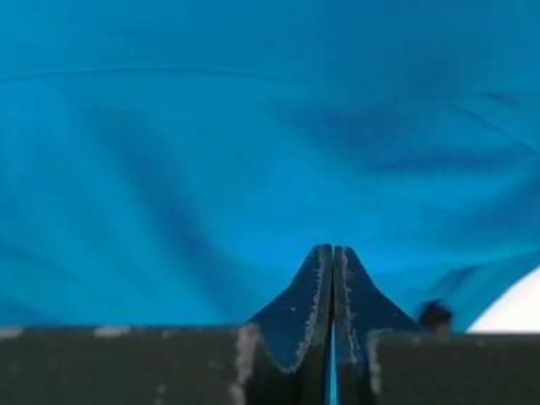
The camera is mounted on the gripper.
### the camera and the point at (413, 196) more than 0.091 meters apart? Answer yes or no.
yes

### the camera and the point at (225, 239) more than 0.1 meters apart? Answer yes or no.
yes

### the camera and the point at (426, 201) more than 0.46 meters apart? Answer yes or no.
no

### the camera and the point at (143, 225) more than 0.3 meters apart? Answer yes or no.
no

